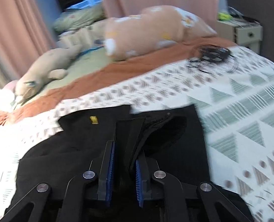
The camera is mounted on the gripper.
Need the farther of the spot at (80,192) and the spot at (219,172) from the camera. Answer: the spot at (219,172)
Is the spot at (103,186) less than 100 mm from the camera? True or false? Answer: true
I need to know which of the spot at (201,35) and the spot at (90,175) is farther from the camera. Answer: the spot at (201,35)
what depth is the spot at (213,18) at
In millimeters, please. Answer: 1265 mm
Depth estimate for the spot at (154,185), please. In millimeters, please. Answer: 72 mm
Measure the straight-line distance from the spot at (80,192) to the spot at (219,172). In millimeters, please. Answer: 296 mm
